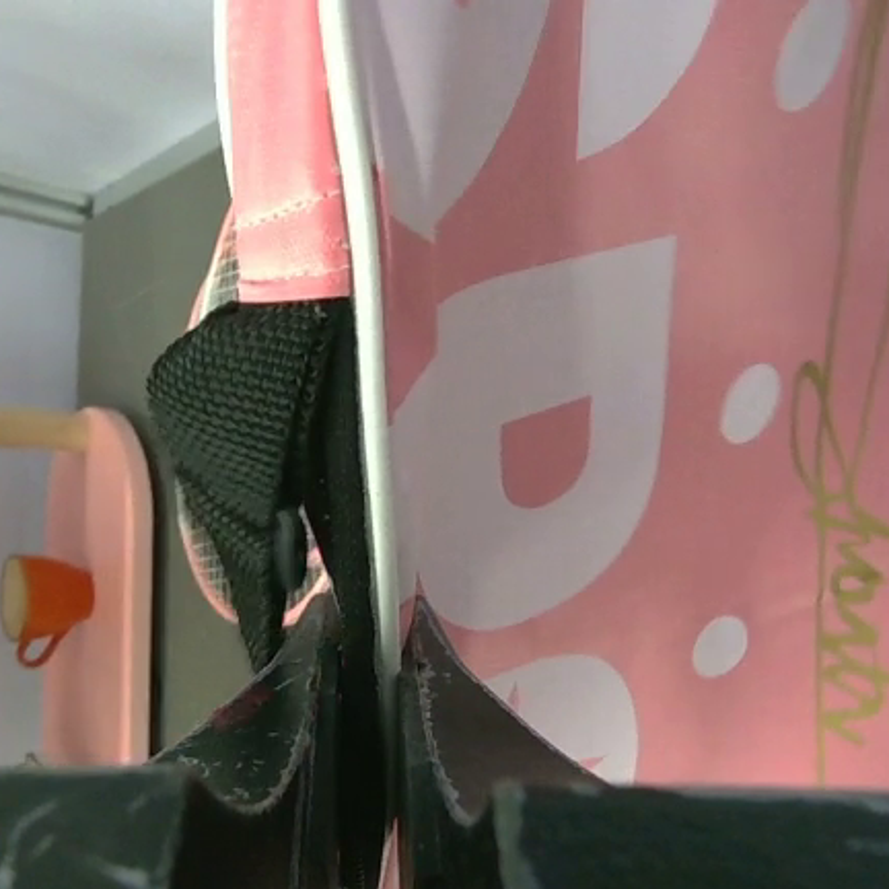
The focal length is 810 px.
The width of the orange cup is 6.6 centimeters.
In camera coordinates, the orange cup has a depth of 58.8 centimeters.
